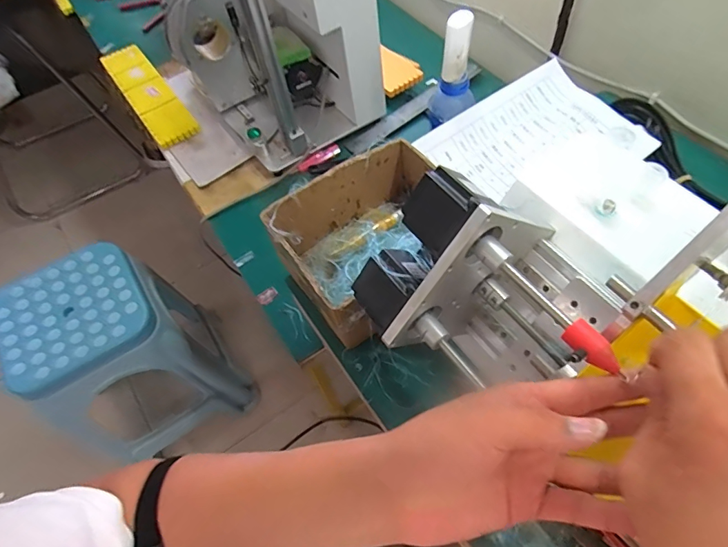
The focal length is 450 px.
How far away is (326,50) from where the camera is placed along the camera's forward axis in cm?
73.5

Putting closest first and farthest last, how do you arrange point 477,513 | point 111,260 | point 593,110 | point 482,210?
point 477,513
point 482,210
point 593,110
point 111,260

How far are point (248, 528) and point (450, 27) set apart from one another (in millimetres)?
564

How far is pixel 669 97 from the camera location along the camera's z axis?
0.624 m

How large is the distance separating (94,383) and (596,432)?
0.938 m

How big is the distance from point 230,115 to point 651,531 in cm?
87.8

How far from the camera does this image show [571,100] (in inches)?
24.98

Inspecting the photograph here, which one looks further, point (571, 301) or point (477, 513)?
point (571, 301)

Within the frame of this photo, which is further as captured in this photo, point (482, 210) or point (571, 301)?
point (571, 301)

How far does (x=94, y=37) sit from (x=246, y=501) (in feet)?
4.160

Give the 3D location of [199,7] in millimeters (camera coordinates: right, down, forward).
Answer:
(-245, -400, 732)

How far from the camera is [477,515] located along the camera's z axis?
0.254m

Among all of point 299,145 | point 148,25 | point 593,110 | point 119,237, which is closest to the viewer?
point 593,110

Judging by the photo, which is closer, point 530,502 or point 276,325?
point 530,502

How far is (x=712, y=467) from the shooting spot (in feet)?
0.609

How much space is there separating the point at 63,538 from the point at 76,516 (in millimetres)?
23

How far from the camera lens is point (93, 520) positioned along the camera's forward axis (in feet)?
0.989

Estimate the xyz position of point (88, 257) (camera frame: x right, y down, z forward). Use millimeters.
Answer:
(-586, -29, 1009)

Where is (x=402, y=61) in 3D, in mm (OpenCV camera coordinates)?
(70, -361, 793)

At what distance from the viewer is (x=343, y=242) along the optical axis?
52.5cm

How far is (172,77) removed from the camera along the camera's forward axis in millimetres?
1013

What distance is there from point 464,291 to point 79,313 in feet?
2.801

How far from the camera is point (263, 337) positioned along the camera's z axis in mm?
1281
